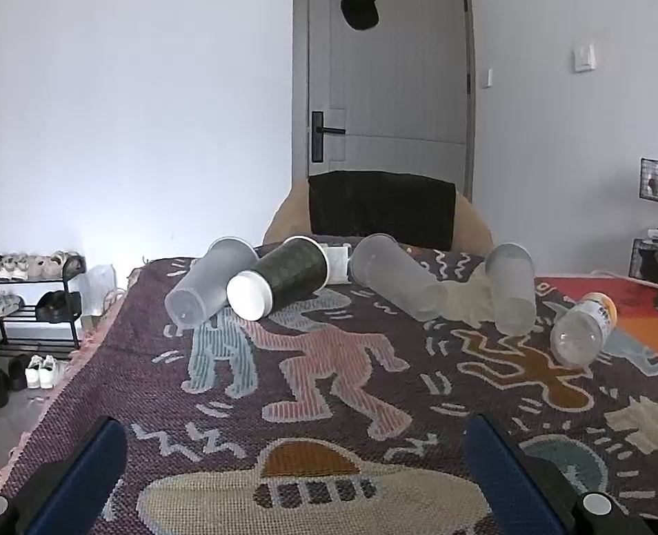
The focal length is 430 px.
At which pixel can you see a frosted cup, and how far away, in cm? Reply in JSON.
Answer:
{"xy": [512, 288], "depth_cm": 52.3}

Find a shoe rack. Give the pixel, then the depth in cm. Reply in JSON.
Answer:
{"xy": [30, 298], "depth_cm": 174.9}

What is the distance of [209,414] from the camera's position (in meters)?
0.329

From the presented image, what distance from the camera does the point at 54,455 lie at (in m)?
0.232

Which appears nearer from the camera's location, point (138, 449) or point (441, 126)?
point (138, 449)

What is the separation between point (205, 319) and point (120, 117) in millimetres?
1640

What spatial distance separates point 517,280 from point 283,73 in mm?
1593

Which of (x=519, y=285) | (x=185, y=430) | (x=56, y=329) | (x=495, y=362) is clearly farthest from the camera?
(x=56, y=329)

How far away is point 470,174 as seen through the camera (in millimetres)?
2035

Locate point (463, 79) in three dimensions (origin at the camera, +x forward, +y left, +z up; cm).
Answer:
(191.0, -68.5, 94.6)

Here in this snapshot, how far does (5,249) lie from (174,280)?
182.2 centimetres

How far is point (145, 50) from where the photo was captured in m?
1.638

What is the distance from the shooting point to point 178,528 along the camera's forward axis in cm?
20.7

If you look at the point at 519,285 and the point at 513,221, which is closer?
the point at 519,285

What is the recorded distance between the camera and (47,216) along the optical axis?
175.2 cm

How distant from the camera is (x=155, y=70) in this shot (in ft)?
5.493

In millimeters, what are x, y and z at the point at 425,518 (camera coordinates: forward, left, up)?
(227, -63, -154)

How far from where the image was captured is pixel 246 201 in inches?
75.38

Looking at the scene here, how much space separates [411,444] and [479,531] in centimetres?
9.5
